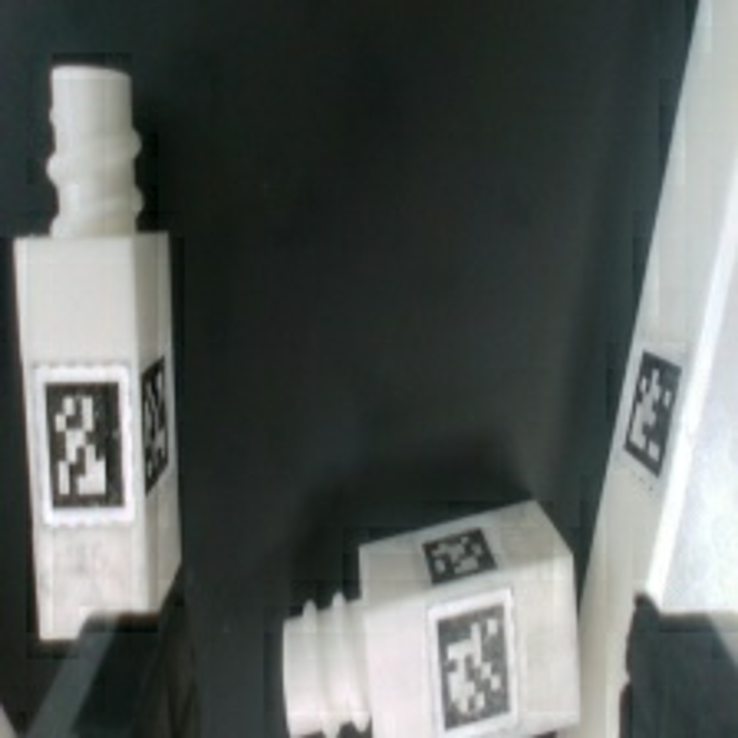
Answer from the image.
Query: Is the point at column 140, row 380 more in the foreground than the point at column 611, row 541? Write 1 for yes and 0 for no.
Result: 1
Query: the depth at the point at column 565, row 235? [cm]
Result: 17.4 cm.
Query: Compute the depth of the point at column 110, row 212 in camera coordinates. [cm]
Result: 14.3 cm.
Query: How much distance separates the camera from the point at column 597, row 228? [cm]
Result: 17.5 cm.
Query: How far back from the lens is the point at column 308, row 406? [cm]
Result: 17.4 cm.
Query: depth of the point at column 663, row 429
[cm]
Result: 15.8 cm.
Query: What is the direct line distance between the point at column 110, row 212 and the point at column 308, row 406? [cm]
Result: 6.7 cm.
